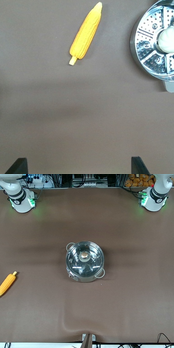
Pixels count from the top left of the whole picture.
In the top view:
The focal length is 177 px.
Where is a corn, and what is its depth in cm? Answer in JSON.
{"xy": [86, 33], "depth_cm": 53.7}
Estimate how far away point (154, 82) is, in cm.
61.0
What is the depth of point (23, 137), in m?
0.666
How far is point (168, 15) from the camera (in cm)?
55.8
